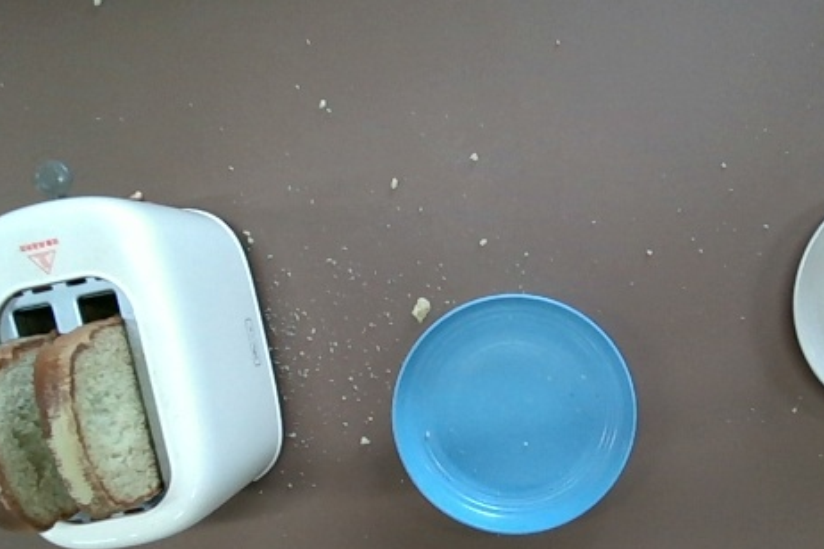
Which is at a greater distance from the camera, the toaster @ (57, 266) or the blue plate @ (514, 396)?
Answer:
blue plate
